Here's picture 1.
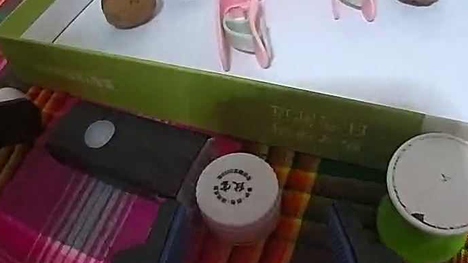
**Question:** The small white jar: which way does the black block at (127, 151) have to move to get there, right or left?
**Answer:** right

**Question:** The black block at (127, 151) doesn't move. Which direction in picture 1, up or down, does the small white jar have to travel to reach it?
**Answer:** up

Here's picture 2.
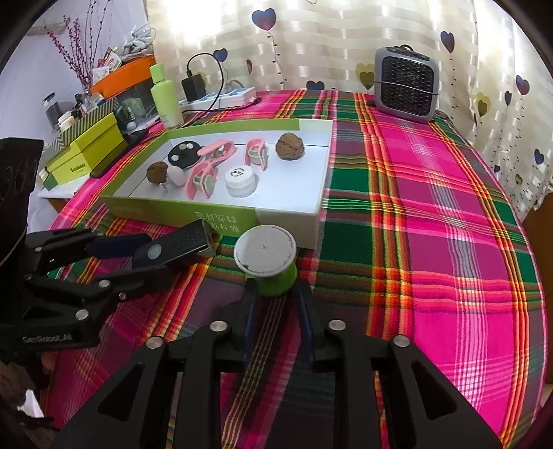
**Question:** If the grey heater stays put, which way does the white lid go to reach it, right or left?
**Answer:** right

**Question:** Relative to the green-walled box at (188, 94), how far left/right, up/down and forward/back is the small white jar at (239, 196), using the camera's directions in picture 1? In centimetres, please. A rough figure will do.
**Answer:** right 2, down 3 and back 3

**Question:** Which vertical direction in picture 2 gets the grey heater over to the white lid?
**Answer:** down

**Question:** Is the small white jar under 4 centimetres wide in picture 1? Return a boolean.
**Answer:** True

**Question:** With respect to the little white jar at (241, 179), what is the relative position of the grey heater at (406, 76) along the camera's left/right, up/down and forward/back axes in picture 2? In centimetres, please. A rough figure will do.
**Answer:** right 24, up 21 and forward 5

